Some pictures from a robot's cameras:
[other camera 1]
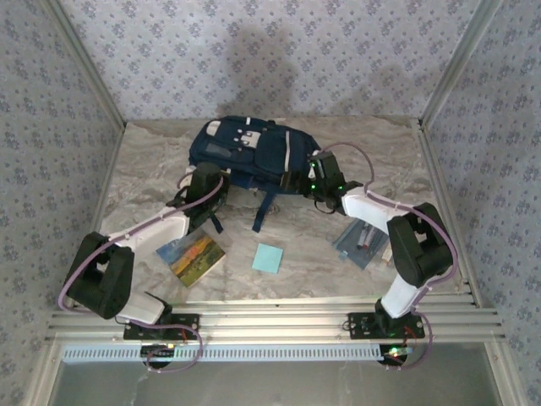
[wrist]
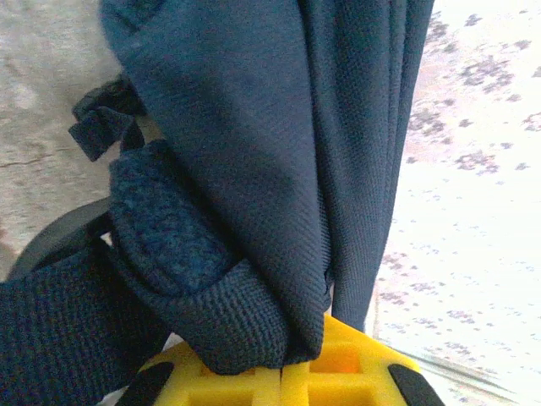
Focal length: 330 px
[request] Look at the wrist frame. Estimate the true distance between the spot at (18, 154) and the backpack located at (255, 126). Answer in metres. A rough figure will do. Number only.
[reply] 0.14
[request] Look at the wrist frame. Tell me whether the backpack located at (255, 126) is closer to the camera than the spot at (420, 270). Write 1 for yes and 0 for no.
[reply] 1
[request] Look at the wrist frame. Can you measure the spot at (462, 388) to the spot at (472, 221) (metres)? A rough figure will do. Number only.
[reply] 0.49
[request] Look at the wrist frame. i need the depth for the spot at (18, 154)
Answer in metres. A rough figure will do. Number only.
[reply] 0.15
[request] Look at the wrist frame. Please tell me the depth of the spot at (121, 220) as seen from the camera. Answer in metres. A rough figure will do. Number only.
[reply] 0.06
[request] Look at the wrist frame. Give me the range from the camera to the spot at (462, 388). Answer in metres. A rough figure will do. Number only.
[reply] 0.75
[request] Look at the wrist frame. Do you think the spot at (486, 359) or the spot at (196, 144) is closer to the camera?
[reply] spot at (196, 144)
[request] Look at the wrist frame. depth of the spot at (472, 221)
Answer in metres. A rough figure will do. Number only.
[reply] 0.50
